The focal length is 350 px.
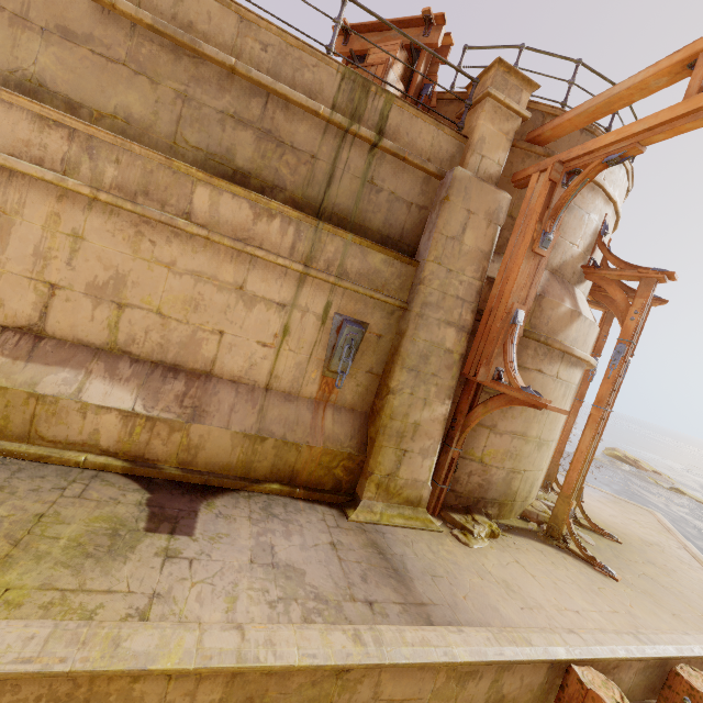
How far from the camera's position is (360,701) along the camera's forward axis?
2939 millimetres

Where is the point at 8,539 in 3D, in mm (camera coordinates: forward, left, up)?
(2904, 2836, -1557)

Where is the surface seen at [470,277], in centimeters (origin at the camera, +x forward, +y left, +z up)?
(545, -185, 115)

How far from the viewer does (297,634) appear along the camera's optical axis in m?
2.85

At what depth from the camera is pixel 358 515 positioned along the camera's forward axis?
491 centimetres

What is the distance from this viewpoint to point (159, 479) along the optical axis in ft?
14.3

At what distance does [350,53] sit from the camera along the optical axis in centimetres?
676

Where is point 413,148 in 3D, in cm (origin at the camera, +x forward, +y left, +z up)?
(534, -94, 308)

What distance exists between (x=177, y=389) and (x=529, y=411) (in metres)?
5.67

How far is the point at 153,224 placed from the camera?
14.3ft

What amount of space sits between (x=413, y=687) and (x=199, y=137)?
6.37 meters

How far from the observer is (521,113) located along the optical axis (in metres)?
5.47

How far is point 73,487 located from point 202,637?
2307 mm

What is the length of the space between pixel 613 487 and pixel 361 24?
1134 inches

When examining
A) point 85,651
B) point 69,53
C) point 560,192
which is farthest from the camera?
point 560,192

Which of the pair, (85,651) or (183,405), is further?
(183,405)

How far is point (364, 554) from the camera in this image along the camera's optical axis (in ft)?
13.8

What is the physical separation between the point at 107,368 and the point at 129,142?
106 inches

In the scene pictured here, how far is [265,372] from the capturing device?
5.06 m

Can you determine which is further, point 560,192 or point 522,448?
point 522,448

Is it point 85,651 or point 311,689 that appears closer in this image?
point 85,651

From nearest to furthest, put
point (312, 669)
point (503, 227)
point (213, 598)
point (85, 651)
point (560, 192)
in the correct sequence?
point (85, 651)
point (312, 669)
point (213, 598)
point (560, 192)
point (503, 227)

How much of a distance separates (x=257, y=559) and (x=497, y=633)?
8.34 ft
